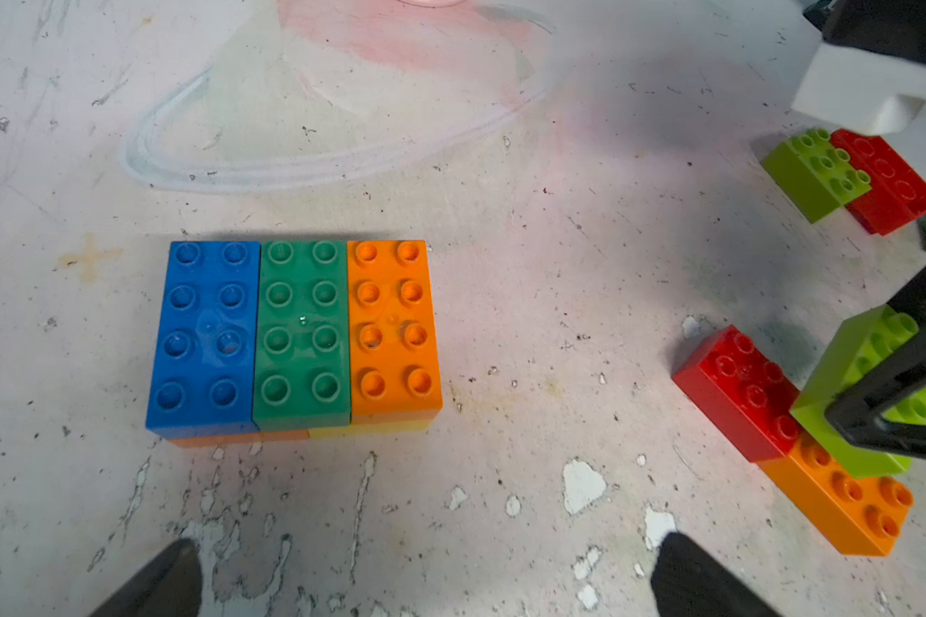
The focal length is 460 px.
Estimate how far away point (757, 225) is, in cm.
27.2
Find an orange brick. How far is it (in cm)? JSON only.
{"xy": [390, 302], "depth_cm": 17.5}
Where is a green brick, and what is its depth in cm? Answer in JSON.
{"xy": [303, 365], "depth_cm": 16.1}
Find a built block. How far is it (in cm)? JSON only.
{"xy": [202, 385], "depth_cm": 15.4}
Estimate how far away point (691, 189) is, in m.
0.28
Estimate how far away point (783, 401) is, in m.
0.20
